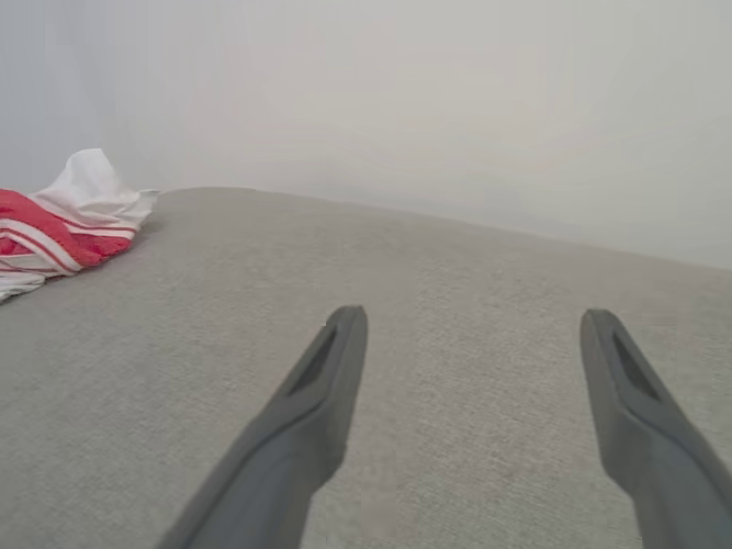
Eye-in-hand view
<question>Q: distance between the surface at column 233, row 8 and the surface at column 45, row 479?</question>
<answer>Close to 0.570 m.</answer>
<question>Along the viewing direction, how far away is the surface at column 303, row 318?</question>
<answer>Roughly 0.376 m from the viewpoint.</answer>
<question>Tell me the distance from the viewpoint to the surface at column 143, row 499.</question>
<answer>Roughly 0.285 m.</answer>
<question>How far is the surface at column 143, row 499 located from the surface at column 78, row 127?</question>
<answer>About 0.902 m apart.</answer>
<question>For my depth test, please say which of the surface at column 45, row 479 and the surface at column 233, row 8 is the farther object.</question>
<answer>Looks like the surface at column 233, row 8.</answer>
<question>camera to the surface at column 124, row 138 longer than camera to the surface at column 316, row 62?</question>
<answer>Yes.</answer>
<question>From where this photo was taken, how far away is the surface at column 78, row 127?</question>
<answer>Somewhere near 1.015 m.</answer>
